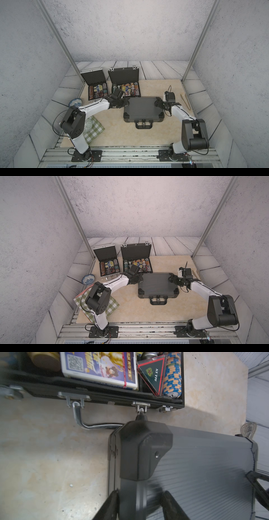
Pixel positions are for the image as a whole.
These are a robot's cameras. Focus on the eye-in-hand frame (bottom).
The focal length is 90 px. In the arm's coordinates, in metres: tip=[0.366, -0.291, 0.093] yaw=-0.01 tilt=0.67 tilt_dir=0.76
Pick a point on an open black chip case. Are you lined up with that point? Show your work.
Open black chip case: pixel (102, 395)
Spot straight below the gripper: (136, 491)
Error right in the picture ≈ -0.024 m
Error up in the picture ≈ 0.103 m
Picture right, in the arm's axes = (cos(yaw), sin(yaw)) = (cos(-0.01), sin(-0.01)) = (1.000, -0.010)
Picture up, in the arm's axes = (-sin(yaw), cos(yaw)) = (0.010, 1.000)
Move = error right * picture right + error up * picture up = -0.024 * (1.000, -0.010) + 0.103 * (0.010, 1.000) = (-0.023, 0.103) m
New position = tip + move = (0.366, -0.291) + (-0.023, 0.103) = (0.343, -0.188) m
Distance to move = sqrt((-0.023)^2 + 0.103^2) = 0.106 m
Lined up (within 0.02 m)? 0.106 >= 0.02, so no
